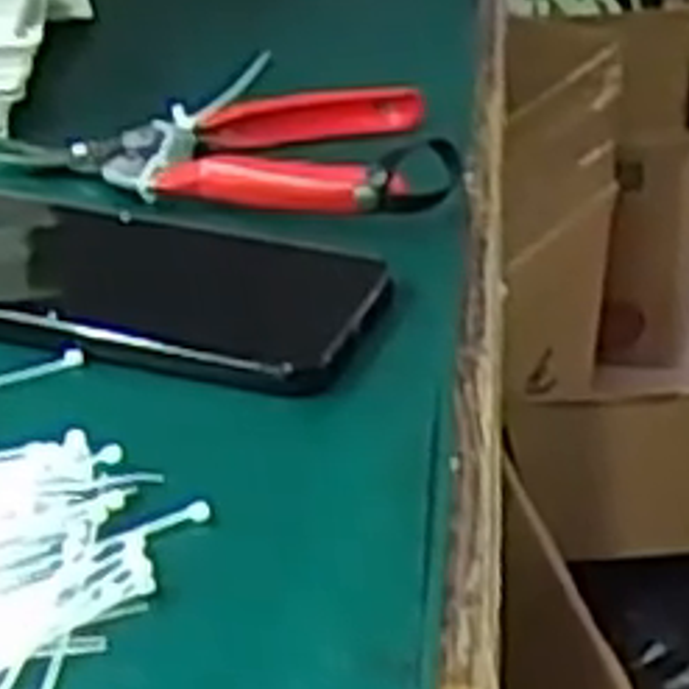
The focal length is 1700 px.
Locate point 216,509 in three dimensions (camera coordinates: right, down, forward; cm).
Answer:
(-3.3, 4.2, 43.4)

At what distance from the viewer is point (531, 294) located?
1602mm

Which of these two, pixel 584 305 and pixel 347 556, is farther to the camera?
pixel 584 305

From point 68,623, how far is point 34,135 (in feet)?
0.991

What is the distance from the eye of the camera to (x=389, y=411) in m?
0.474

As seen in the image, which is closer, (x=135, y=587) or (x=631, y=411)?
(x=135, y=587)

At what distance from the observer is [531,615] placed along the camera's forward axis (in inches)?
42.70

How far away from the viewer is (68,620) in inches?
15.53

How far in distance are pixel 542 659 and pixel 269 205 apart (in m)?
0.565

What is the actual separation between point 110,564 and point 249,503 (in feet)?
0.147

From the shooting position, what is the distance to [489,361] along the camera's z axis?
1.670ft

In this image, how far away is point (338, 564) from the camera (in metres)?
0.417

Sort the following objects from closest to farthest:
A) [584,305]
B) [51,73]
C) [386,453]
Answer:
[386,453] < [51,73] < [584,305]

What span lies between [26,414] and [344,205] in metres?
0.143

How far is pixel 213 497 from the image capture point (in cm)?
43.7

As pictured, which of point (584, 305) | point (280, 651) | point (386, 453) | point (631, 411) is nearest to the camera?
point (280, 651)

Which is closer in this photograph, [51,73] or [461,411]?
[461,411]

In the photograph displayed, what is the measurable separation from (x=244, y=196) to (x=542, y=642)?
56.8cm

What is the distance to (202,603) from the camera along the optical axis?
1.335 ft

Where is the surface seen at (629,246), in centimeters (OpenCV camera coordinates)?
(30.4, -10.4, 185.0)

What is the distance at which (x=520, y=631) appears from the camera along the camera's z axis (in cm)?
106.9

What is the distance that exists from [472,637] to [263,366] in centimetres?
11.9

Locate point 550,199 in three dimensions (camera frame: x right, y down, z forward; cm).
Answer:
(19.1, -13.5, 160.1)
